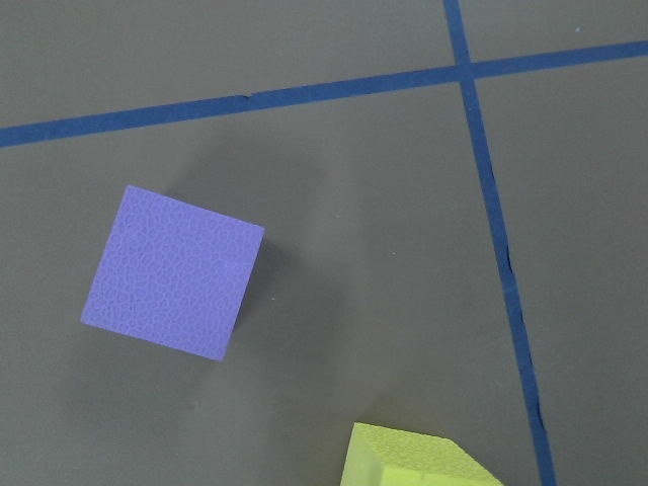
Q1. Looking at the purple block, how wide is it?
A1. Measured across, the purple block comes to 5.9 cm.

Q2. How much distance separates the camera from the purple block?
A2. The range from the camera to the purple block is 19.6 cm.

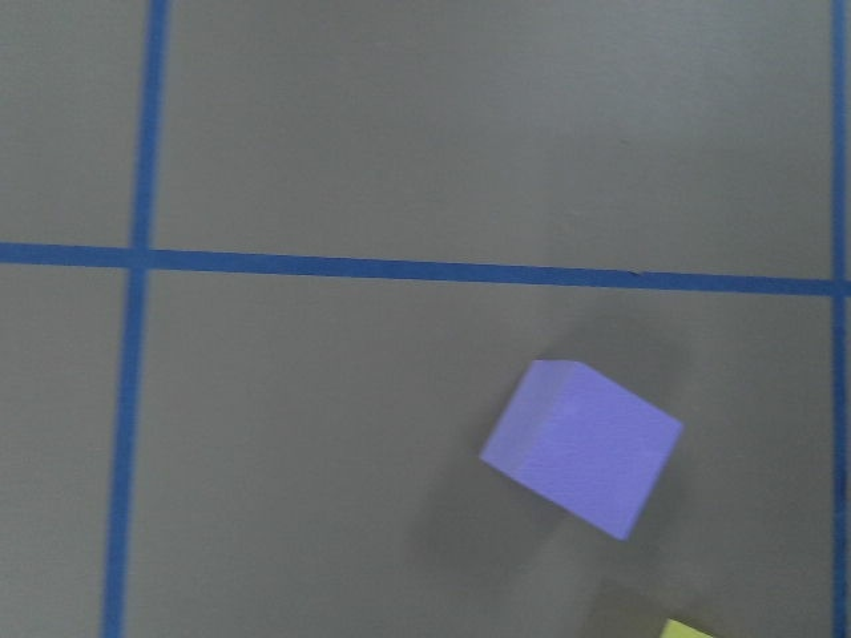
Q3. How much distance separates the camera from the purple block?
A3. The range from the camera to the purple block is 27.6 cm.

